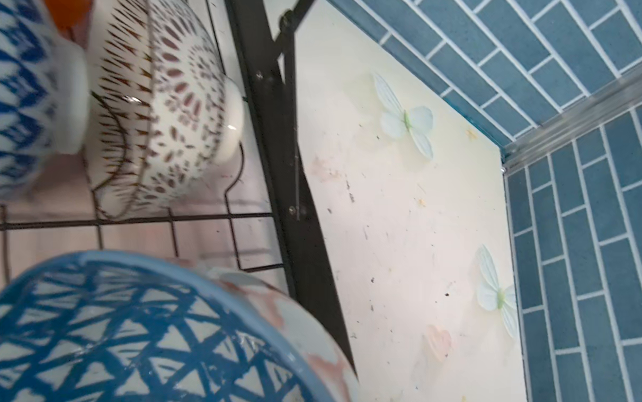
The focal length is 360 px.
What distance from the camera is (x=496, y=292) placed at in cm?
41.9

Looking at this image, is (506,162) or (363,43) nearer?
(363,43)

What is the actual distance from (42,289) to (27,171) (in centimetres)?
9.0

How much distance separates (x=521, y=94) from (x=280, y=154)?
445 millimetres

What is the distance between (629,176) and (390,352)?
1.341ft

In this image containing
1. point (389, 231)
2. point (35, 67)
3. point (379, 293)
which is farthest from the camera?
point (389, 231)

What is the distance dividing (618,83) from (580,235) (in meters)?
0.21

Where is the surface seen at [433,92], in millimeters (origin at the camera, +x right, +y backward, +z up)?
(164, -512, 142)

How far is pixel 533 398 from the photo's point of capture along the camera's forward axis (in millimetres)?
428

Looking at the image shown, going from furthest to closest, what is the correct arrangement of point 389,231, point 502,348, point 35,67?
point 502,348 > point 389,231 > point 35,67

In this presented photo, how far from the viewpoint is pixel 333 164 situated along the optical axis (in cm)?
35.3

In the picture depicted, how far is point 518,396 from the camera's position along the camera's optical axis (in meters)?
0.37

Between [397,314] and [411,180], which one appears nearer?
[397,314]

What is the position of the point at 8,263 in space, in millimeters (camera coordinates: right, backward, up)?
(-156, -201, -31)

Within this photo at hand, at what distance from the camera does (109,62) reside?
23.6cm

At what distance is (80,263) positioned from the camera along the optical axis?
8.4cm

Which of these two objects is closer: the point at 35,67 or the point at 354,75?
the point at 35,67

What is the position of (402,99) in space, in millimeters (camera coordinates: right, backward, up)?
(107, -461, 117)

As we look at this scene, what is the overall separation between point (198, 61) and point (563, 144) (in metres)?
0.58

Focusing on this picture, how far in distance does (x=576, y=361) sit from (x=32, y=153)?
21.19 inches

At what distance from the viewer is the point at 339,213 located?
13.11 inches

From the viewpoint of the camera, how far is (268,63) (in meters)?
0.26

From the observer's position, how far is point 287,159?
0.779ft
